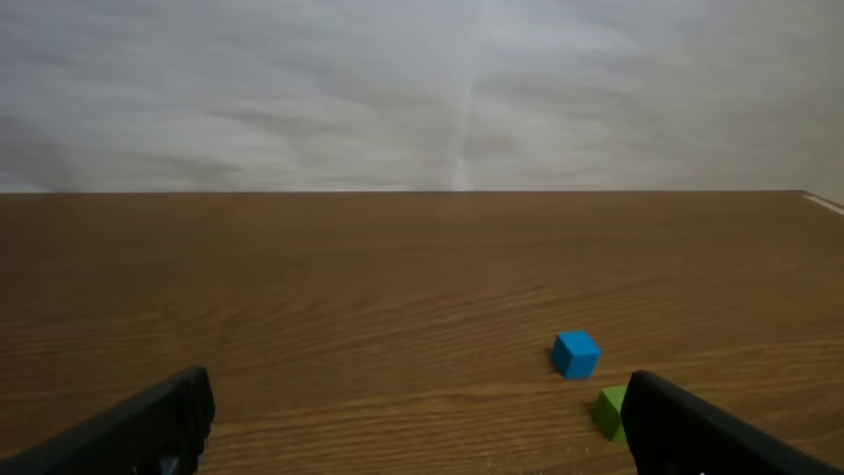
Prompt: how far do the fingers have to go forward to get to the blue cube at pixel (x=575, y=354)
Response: about 207 mm

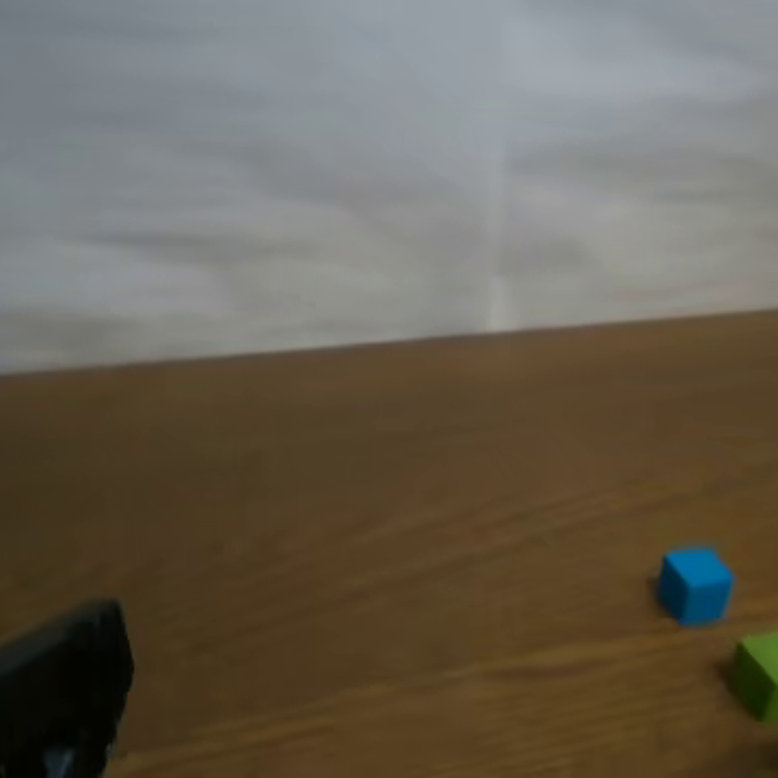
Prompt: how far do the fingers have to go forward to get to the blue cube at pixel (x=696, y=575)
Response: about 213 mm

